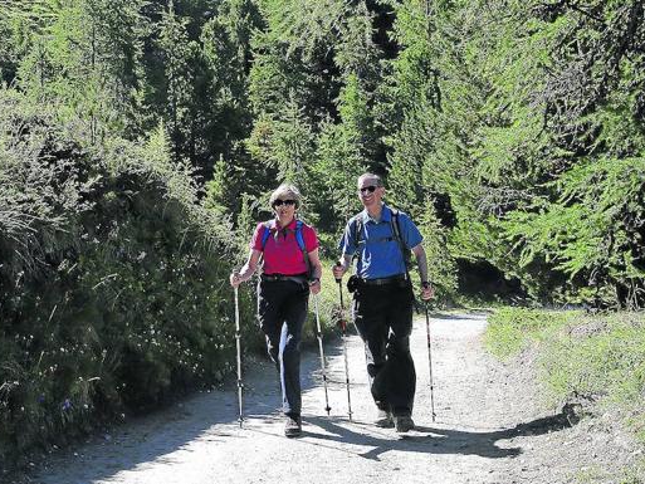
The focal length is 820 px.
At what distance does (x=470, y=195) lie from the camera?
30.1 m

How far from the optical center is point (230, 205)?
5498 cm

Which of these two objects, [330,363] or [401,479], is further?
[330,363]

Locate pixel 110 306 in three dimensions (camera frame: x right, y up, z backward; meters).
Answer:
(-2.36, -0.71, -9.13)

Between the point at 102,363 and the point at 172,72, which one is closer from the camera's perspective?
the point at 102,363

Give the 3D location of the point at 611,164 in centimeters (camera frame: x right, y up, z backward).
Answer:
(319, 86, -913)

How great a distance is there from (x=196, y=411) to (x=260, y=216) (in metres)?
48.9

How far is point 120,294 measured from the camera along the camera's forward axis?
30.9ft

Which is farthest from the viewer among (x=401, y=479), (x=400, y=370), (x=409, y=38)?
(x=409, y=38)

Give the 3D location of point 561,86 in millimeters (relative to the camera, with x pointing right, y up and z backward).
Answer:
(2781, 1815, -9617)

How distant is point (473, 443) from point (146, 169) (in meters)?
5.66

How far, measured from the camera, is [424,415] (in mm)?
9104

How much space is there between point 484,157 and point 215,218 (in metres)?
4.23

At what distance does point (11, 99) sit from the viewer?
33.0 feet

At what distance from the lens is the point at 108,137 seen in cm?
1076

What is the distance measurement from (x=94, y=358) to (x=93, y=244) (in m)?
1.42

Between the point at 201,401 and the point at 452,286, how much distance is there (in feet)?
79.8

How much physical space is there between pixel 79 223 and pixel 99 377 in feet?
5.80

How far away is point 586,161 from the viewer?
34.8 ft

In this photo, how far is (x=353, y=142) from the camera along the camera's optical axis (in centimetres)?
5330

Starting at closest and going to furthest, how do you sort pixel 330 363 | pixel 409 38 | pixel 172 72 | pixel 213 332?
pixel 213 332
pixel 330 363
pixel 409 38
pixel 172 72

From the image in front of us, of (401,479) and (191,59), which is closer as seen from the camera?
(401,479)

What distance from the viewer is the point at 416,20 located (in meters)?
43.2
